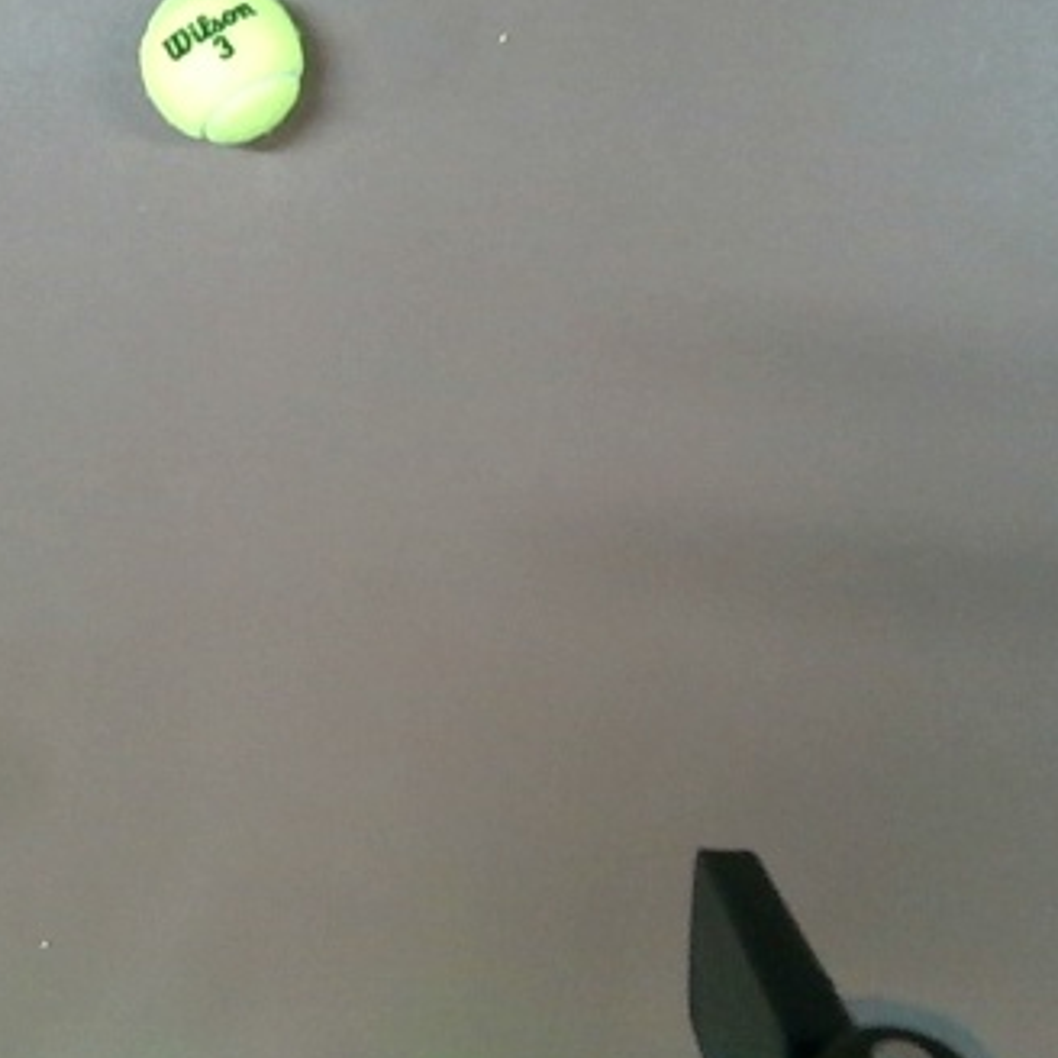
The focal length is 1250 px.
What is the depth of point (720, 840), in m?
0.649
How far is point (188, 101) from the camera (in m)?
0.524
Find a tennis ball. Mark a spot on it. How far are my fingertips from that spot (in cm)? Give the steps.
Where the fingertips would meet: at (325, 918), depth ≈ 16.4 cm
Tennis ball: at (224, 59), depth ≈ 51.3 cm
Forward = object depth − fingertip depth = 51.3 − 16.4 = 34.9 cm
Right of the fingertips ≈ -6.3 cm
Down from the fingertips ≈ -22.1 cm
Distance = √(forward² + right² + down²) = √(34.9² + (-6.3)² + (-22.1)²) = 41.8 cm
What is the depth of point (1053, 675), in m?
0.621
